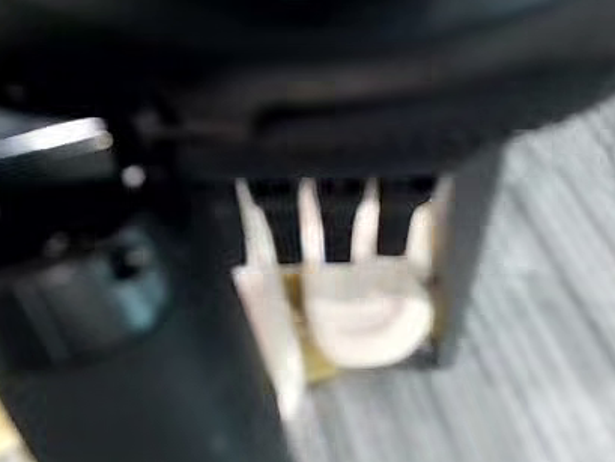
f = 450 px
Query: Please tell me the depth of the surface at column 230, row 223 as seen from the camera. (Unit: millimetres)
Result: 96 millimetres
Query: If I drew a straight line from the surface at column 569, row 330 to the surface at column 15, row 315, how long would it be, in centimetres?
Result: 61.6 centimetres
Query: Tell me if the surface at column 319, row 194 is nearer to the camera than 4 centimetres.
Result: No
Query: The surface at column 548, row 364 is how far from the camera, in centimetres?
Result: 53.4 centimetres
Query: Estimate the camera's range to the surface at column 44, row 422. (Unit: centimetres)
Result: 6.3 centimetres
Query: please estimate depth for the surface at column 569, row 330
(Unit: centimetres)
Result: 54.3 centimetres
